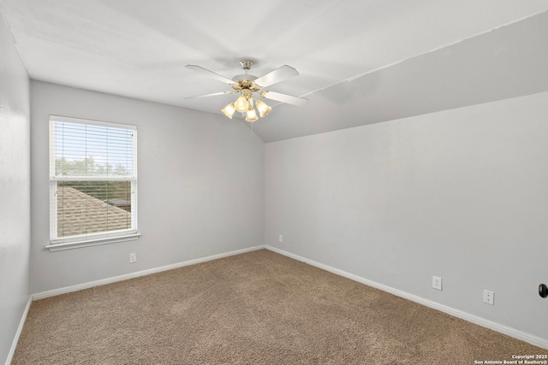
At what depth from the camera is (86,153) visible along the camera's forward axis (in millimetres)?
3182

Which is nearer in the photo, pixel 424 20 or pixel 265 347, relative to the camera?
pixel 424 20

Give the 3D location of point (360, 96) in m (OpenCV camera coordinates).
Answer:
(0.95, -0.95, 2.94)

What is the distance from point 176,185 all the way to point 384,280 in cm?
302

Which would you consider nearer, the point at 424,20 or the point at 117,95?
the point at 424,20

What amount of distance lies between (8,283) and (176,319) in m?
1.29

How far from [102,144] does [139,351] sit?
7.90ft

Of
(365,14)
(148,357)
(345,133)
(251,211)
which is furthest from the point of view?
(251,211)

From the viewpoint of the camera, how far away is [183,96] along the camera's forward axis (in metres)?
3.36

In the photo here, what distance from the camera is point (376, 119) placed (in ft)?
10.5

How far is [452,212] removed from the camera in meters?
2.61

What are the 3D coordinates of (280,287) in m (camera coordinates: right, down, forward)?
(0.08, 1.28, 3.26)

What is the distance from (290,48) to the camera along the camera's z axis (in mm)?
2119

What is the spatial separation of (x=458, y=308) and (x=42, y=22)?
4133 millimetres

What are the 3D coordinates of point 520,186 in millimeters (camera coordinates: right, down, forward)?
(2029, 35, 2209)

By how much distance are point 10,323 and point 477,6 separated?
3748 millimetres

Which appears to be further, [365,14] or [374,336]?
[374,336]

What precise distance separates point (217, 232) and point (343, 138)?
2.44 metres

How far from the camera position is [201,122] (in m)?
4.11

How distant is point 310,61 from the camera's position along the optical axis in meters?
2.37

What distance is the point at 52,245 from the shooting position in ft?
9.66

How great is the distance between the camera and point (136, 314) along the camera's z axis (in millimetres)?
2596

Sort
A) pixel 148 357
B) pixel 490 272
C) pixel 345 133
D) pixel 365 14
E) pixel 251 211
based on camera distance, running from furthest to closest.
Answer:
pixel 251 211 > pixel 345 133 > pixel 490 272 > pixel 148 357 > pixel 365 14
